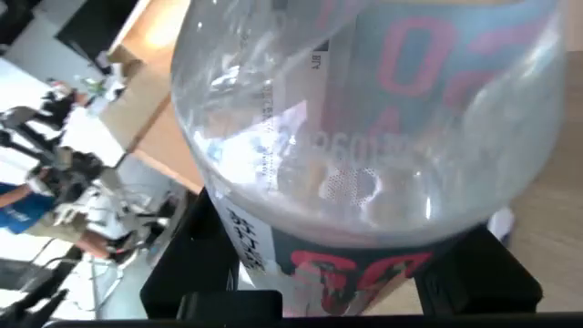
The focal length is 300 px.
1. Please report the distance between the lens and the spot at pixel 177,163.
It's 83.7 centimeters away.
